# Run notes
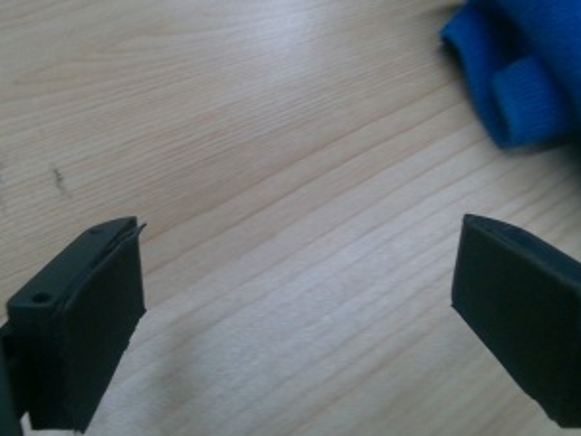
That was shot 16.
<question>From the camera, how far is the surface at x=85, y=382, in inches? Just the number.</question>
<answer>2.6</answer>
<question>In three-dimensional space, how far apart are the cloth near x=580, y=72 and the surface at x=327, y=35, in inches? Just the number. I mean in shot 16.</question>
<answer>4.1</answer>
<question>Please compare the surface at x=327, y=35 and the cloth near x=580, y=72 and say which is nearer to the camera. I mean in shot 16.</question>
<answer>cloth near x=580, y=72</answer>
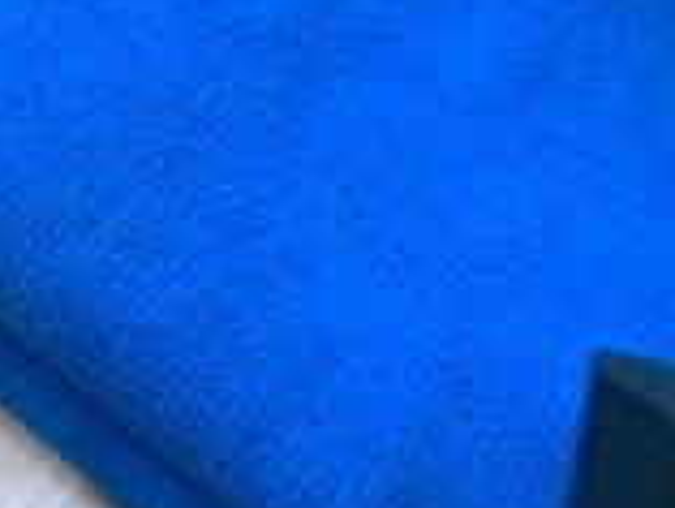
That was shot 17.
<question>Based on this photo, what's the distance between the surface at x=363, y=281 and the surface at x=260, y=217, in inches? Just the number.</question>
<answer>0.7</answer>
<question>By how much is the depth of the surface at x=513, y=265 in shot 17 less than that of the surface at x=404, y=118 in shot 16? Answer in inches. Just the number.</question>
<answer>1.4</answer>
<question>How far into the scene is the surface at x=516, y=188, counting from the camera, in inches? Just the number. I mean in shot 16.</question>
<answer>6.3</answer>
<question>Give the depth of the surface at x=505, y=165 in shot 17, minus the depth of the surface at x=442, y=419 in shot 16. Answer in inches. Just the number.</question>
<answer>1.3</answer>
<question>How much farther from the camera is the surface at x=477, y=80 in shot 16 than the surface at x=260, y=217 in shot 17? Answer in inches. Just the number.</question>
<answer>1.8</answer>
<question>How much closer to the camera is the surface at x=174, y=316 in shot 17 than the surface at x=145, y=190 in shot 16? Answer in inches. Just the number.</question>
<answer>1.2</answer>
